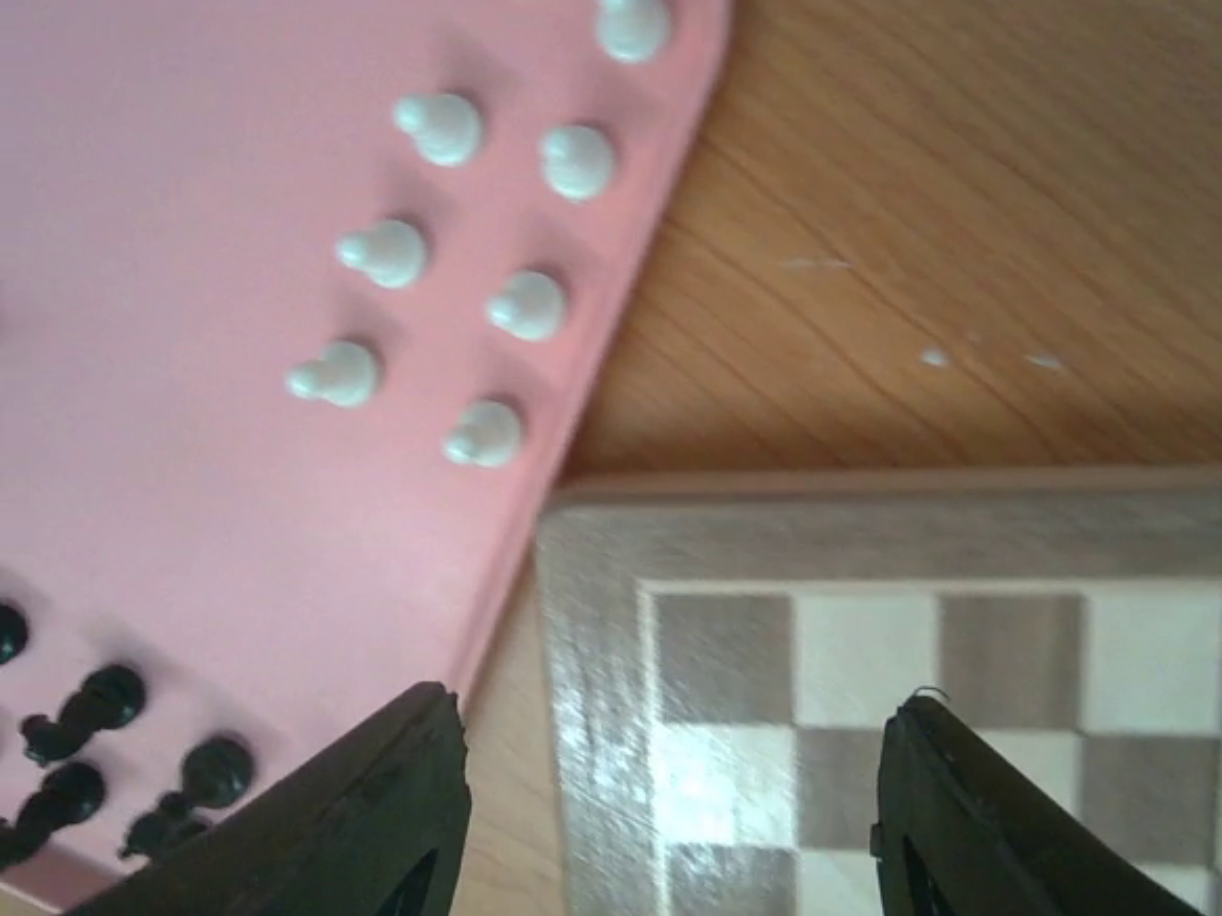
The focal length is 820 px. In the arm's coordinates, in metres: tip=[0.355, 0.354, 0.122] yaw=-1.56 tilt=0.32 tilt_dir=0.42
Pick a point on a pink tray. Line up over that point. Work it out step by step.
Pink tray: at (286, 556)
Where the gripper would land: (733, 546)
Offset right in the image: about -0.119 m
Offset up in the image: about -0.015 m
Image right, in the arm's axes = (cos(yaw), sin(yaw)) = (cos(-1.56), sin(-1.56)) = (0.011, -1.000)
Image up, in the arm's axes = (-sin(yaw), cos(yaw)) = (1.000, 0.011)
Move = offset right * image right + offset up * image up = -0.119 * (0.011, -1.000) + (-0.015) * (1.000, 0.011) = (-0.016, 0.119) m
New position = tip + move = (0.355, 0.354) + (-0.016, 0.119) = (0.339, 0.473) m
Distance to move = sqrt((-0.016)^2 + 0.119^2) = 0.120 m
Lined up before moving (within 0.02 m)? 0.120 >= 0.02, so no
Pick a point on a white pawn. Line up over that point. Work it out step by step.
White pawn: at (388, 252)
Where the gripper would land: (733, 546)
Offset right in the image: about -0.081 m
Offset up in the image: about 0.062 m
Image right, in the arm's axes = (cos(yaw), sin(yaw)) = (cos(-1.56), sin(-1.56)) = (0.011, -1.000)
Image up, in the arm's axes = (-sin(yaw), cos(yaw)) = (1.000, 0.011)
Move = offset right * image right + offset up * image up = -0.081 * (0.011, -1.000) + 0.062 * (1.000, 0.011) = (0.061, 0.082) m
New position = tip + move = (0.355, 0.354) + (0.061, 0.082) = (0.416, 0.436) m
Distance to move = sqrt(0.061^2 + 0.082^2) = 0.102 m
Lined up before moving (within 0.02 m)? 0.102 >= 0.02, so no
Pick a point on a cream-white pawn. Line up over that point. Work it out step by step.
Cream-white pawn: at (487, 437)
Where the gripper would land: (733, 546)
Offset right in the image: about -0.059 m
Offset up in the image: about 0.020 m
Image right, in the arm's axes = (cos(yaw), sin(yaw)) = (cos(-1.56), sin(-1.56)) = (0.011, -1.000)
Image up, in the arm's axes = (-sin(yaw), cos(yaw)) = (1.000, 0.011)
Move = offset right * image right + offset up * image up = -0.059 * (0.011, -1.000) + 0.020 * (1.000, 0.011) = (0.019, 0.059) m
New position = tip + move = (0.355, 0.354) + (0.019, 0.059) = (0.374, 0.413) m
Distance to move = sqrt(0.019^2 + 0.059^2) = 0.062 m
Lined up before moving (within 0.02 m)? 0.062 >= 0.02, so no
